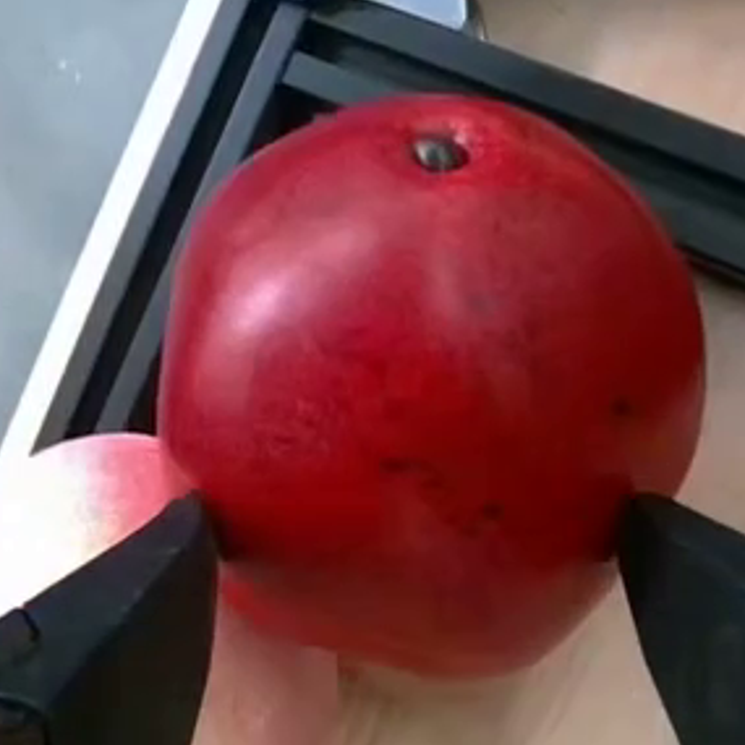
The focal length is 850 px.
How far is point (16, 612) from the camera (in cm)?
7.1
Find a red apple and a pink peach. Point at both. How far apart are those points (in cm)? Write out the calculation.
Red apple: pixel (430, 385), depth: about 9.1 cm
Pink peach: pixel (56, 511), depth: about 12.1 cm
Difference across the image: about 5.4 cm
Depth difference = 12.1 - 9.1 = 3.0 cm
Total distance = sqrt(difference across the image^2 + depth difference^2) = sqrt(5.4^2 + 3.0^2) = 6.2 cm
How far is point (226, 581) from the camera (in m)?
0.111
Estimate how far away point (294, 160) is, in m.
0.102
